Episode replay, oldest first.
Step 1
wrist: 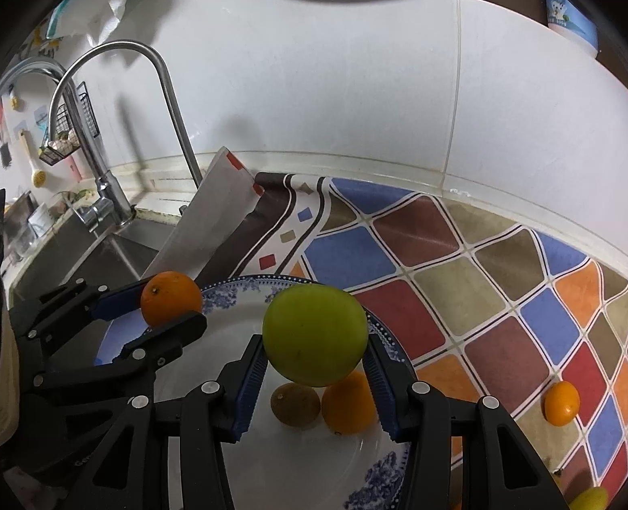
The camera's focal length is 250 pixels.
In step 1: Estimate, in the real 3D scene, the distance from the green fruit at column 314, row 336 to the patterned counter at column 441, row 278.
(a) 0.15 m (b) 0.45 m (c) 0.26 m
a
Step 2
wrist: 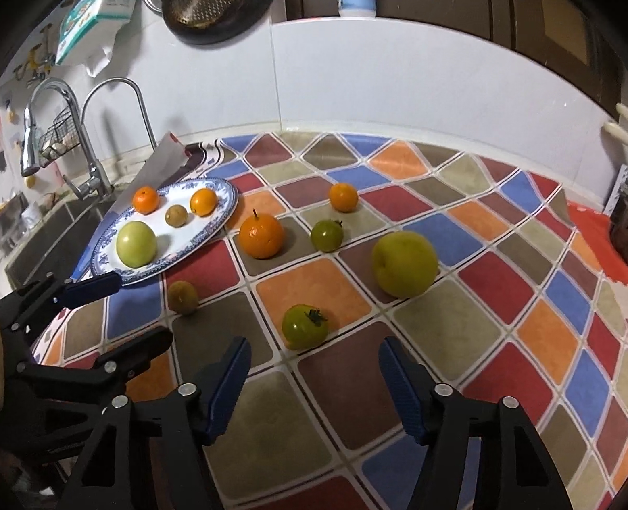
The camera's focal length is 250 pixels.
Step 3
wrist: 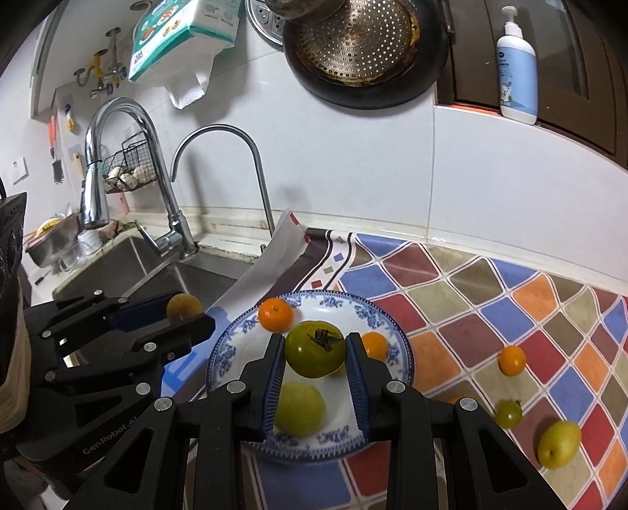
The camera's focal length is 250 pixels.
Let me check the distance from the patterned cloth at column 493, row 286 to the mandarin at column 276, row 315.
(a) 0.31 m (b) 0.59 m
a
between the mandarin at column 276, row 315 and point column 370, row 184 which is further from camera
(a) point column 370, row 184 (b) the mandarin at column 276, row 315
a
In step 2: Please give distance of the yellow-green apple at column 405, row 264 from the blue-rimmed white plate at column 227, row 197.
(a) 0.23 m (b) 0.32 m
a
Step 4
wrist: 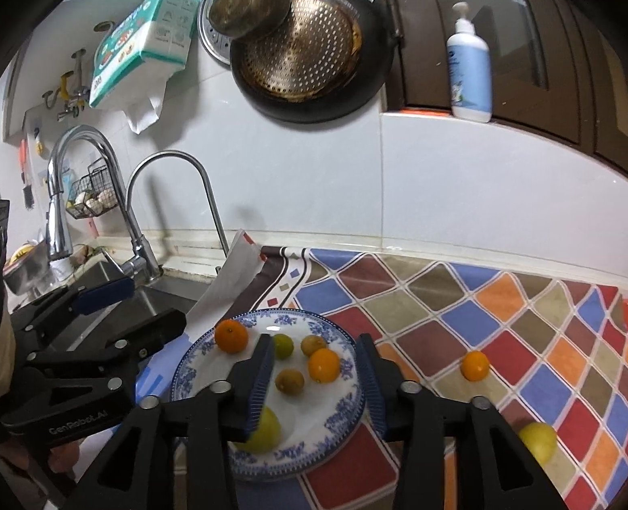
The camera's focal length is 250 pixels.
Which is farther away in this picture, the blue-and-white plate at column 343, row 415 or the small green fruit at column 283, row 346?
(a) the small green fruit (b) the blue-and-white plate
a
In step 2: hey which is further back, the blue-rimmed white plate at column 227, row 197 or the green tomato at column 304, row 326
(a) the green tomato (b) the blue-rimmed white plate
b
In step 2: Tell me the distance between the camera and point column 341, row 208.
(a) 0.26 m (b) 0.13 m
a
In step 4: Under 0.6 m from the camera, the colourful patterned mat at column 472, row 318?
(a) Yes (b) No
a
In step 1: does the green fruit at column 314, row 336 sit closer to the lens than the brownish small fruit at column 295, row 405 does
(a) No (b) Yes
b
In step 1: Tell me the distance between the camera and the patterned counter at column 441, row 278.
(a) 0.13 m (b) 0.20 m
b
